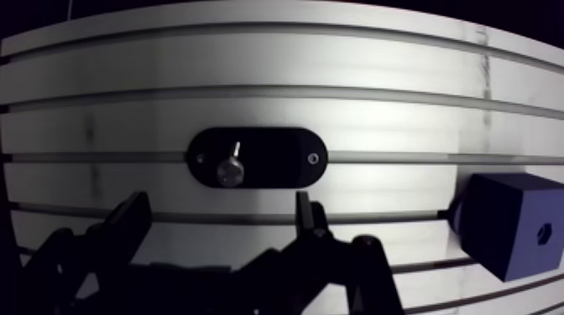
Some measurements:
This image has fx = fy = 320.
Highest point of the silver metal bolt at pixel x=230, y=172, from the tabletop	5cm
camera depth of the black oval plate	23cm
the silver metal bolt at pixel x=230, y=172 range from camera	19cm
